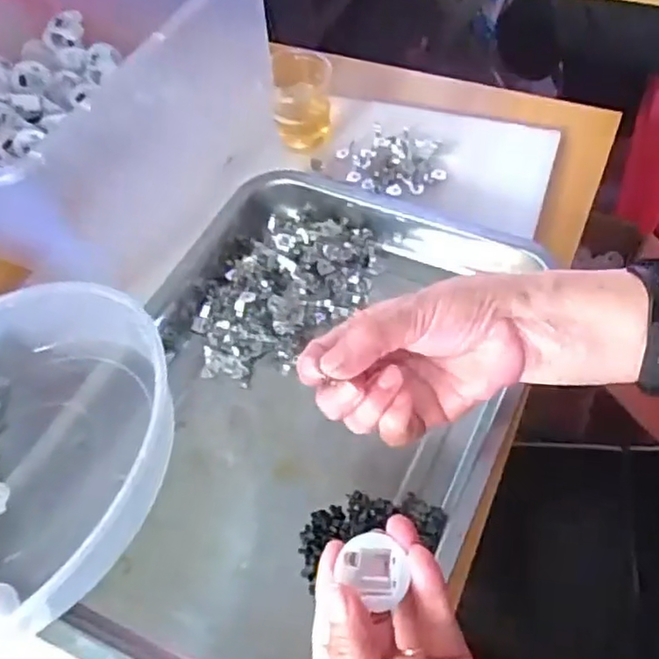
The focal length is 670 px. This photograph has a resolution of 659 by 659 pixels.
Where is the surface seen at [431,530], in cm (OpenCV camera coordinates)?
(6.6, 12.4, 40.6)

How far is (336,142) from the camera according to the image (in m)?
0.617

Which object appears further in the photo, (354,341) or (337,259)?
(337,259)

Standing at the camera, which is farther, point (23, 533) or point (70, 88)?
point (70, 88)

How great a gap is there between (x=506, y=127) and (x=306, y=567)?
1.360 ft

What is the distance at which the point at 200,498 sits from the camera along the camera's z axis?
1.480ft

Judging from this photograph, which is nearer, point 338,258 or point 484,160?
point 338,258

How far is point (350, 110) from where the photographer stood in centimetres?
63.4

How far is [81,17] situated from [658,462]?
0.693 m

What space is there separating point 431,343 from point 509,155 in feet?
1.003

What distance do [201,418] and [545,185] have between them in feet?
1.159

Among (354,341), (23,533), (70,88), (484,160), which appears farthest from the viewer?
(70,88)

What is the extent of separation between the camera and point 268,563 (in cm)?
42.2

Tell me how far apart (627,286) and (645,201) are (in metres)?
0.712

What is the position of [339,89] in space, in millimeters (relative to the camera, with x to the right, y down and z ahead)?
(15, -236, 660)

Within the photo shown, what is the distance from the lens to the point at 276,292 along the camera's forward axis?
517 mm

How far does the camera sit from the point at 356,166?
0.598 m

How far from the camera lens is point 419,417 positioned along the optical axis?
14.27 inches

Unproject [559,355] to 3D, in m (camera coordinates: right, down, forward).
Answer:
(0.130, 0.014, 0.357)

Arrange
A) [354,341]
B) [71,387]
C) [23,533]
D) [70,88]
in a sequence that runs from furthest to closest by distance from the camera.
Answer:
1. [70,88]
2. [71,387]
3. [23,533]
4. [354,341]

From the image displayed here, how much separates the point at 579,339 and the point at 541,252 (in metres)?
0.132

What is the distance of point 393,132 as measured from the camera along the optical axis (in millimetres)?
603

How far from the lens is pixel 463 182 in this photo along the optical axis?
1.901 feet
